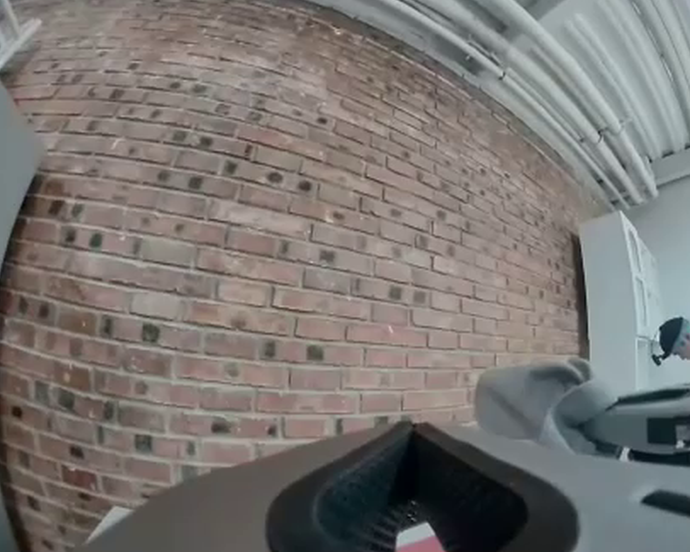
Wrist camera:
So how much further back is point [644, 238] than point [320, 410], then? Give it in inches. 29.6
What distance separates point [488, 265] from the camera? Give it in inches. 32.6
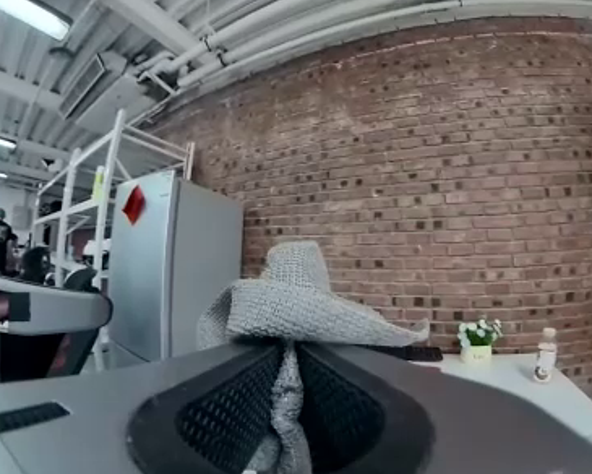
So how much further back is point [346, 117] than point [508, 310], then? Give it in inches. 15.6
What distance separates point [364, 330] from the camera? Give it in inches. 4.3
